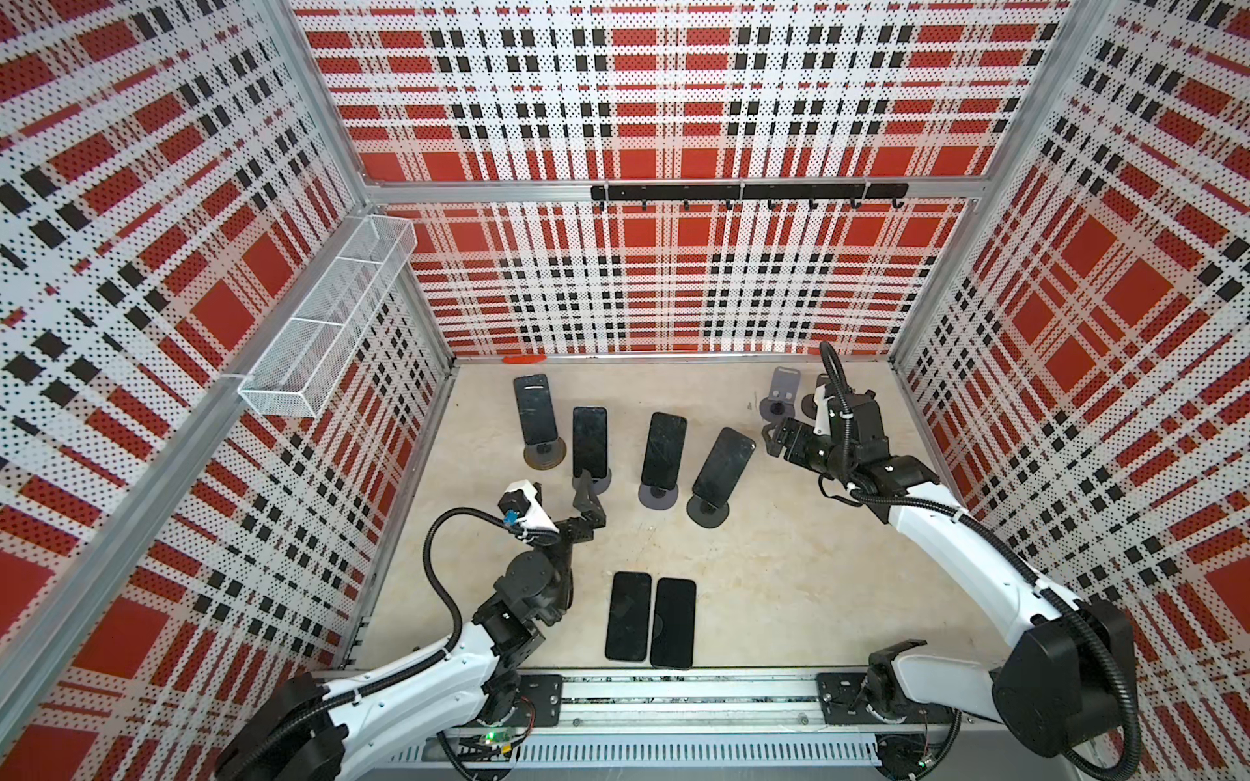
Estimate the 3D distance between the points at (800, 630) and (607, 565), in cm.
35.8
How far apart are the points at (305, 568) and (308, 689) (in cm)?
39.4
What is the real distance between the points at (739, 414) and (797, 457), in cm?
39.2
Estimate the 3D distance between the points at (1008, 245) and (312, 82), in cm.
123.6
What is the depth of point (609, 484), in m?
1.001
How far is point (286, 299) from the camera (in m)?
0.730
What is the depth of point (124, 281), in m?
0.513
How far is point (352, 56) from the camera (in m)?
0.759
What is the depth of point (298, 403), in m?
0.628
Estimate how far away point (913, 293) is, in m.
1.122
